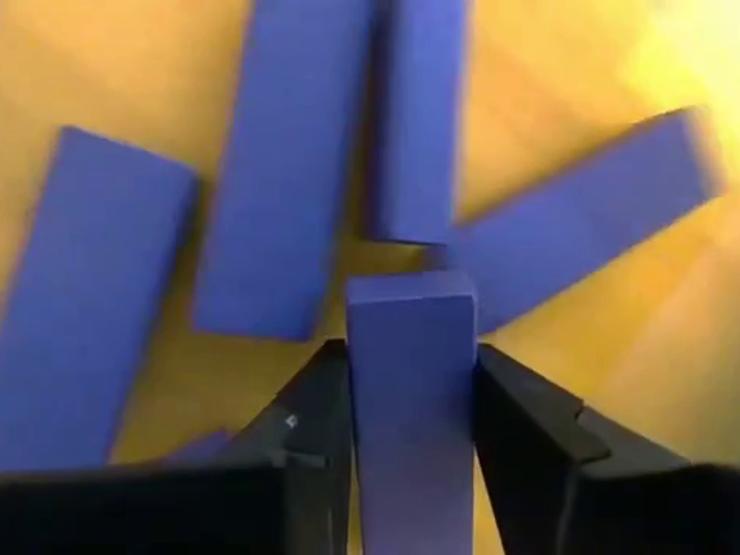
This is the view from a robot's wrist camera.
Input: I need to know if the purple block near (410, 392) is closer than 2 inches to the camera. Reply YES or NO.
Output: NO
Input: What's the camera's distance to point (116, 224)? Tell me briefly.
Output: Approximately 3.7 inches.
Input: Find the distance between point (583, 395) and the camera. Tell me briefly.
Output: 5.6 inches or so.
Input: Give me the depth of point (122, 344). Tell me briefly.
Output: Maybe 3.8 inches.
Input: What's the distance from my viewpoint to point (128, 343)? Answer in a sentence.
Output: Its depth is about 3.8 inches.
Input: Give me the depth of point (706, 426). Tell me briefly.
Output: Roughly 6.1 inches.
